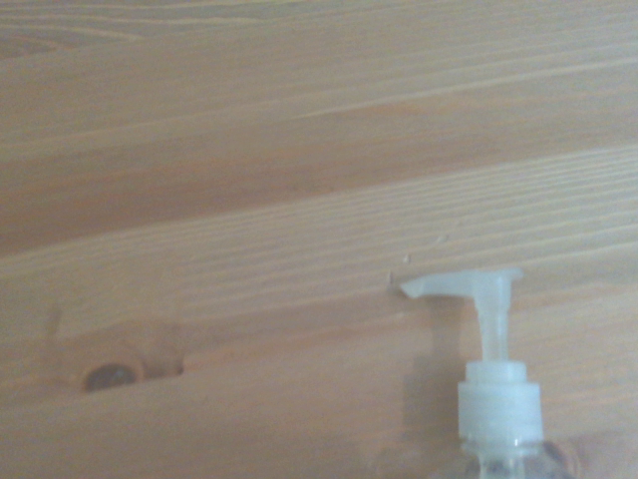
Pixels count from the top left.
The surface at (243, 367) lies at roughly 22.3 cm from the camera.
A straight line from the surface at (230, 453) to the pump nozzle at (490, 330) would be 10.5 cm long.
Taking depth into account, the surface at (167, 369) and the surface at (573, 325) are 15.2 cm apart.
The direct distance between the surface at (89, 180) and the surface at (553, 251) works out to 18.5 cm.
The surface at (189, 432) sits 21.7 cm from the camera.
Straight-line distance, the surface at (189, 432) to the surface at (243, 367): 2.9 cm.
